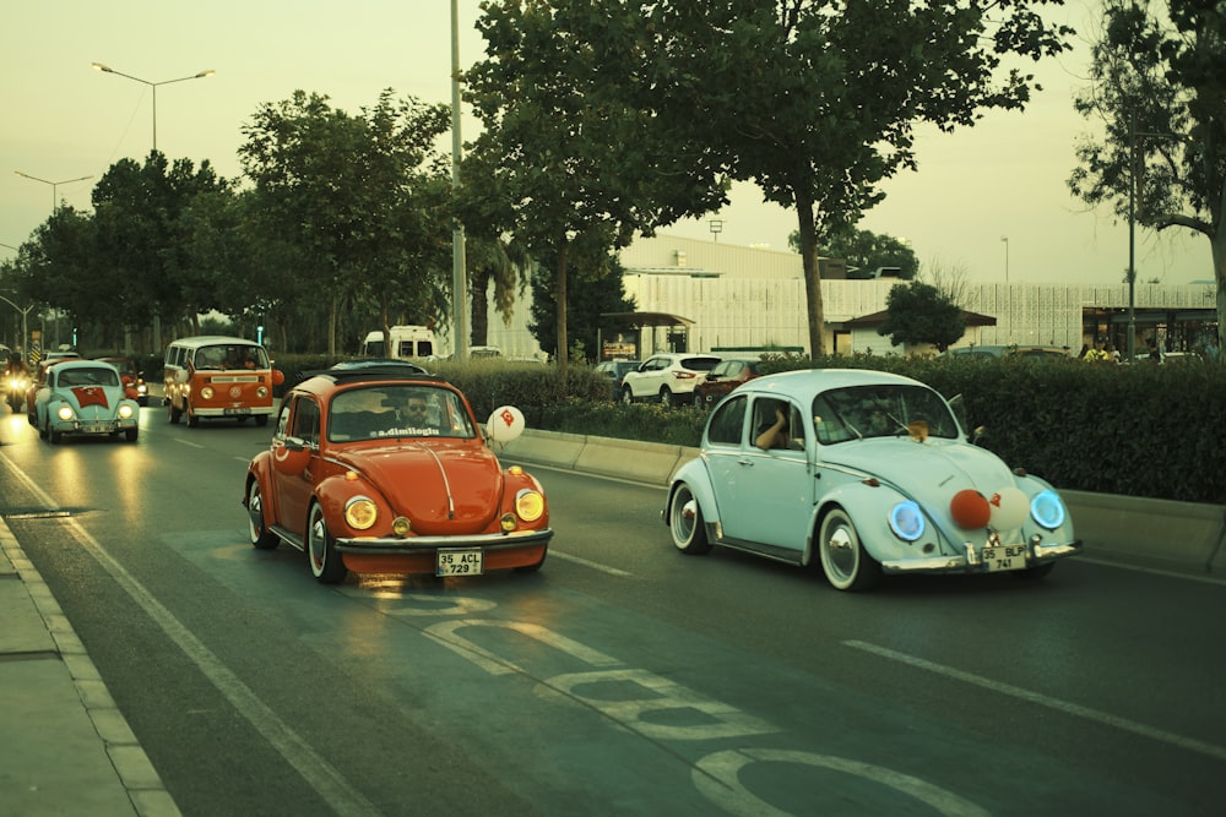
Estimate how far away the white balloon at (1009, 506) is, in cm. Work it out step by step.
Endpoints: (1009, 487), (1009, 531)
True size ≈ 30.5 cm
Size in the image = 531 - 487 = 44 px
Focal length ≈ 1440 px
Distance from the camera = focal length · true size / size in the image = 1440 · 30.5 / 44 = 998.2 cm
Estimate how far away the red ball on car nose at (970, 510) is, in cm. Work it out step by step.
Endpoints: (970, 489), (970, 531)
True size ≈ 28.3 cm
Size in the image = 531 - 489 = 42 px
Distance from the camera = focal length · true size / size in the image = 1440 · 28.3 / 42 = 970.3 cm
